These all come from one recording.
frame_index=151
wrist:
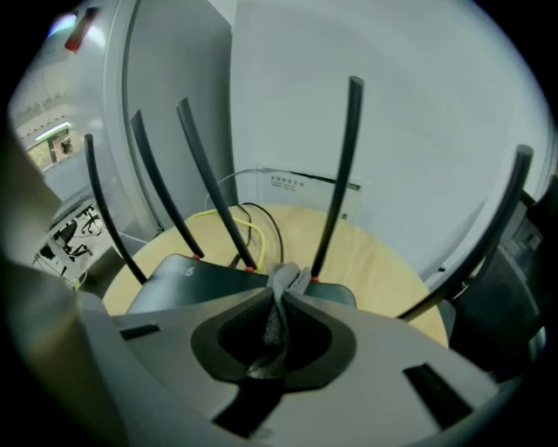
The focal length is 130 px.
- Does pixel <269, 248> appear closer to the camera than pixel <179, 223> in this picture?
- nope
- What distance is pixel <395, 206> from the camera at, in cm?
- 31.2 cm
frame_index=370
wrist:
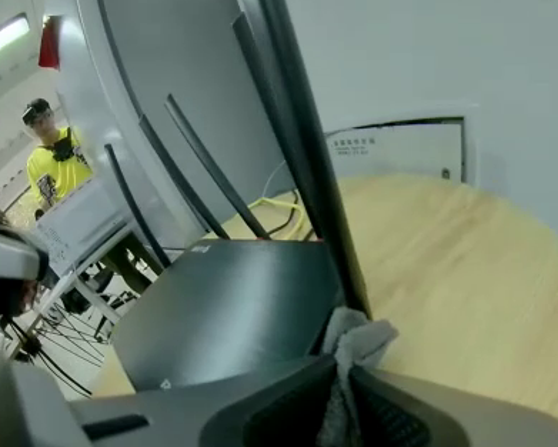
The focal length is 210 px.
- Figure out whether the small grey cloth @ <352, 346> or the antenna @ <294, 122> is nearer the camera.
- the antenna
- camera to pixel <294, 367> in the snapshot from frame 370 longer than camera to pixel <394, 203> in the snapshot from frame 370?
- nope
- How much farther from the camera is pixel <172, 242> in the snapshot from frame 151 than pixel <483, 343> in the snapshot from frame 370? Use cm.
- 14.3 cm
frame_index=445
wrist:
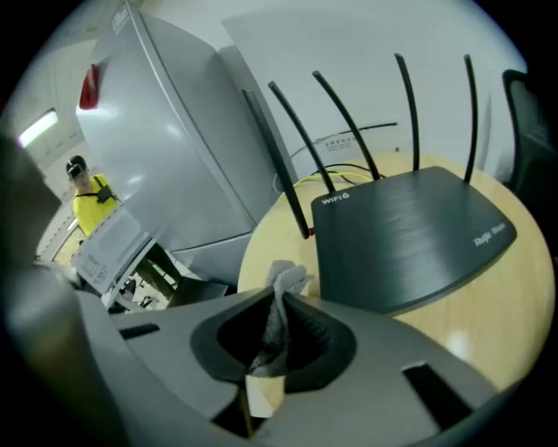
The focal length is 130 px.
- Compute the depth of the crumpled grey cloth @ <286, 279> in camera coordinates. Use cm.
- 11.7 cm
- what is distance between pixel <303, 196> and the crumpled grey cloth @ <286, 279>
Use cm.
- 23.4 cm
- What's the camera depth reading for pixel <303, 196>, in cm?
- 31.5 cm
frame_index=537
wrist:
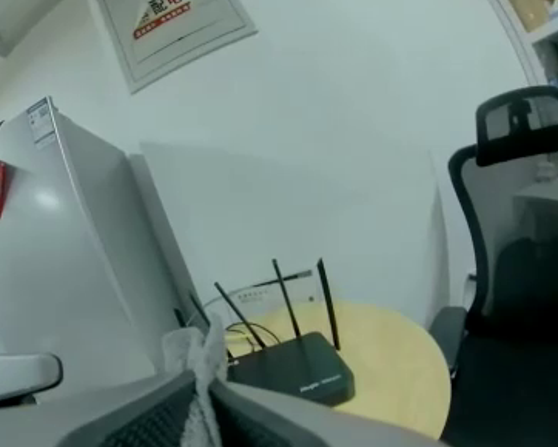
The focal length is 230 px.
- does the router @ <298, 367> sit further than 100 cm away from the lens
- nope
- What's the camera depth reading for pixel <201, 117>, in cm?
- 71.0 cm
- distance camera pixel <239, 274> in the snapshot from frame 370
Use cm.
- 19.2 cm
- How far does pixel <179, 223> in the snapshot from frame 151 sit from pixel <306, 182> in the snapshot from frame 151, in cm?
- 31.4 cm
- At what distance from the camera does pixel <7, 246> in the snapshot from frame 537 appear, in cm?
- 33.6 cm
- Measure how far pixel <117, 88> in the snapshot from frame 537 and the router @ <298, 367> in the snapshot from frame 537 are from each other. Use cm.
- 103.3 cm
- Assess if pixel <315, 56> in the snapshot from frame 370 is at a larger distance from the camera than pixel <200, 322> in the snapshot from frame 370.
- yep
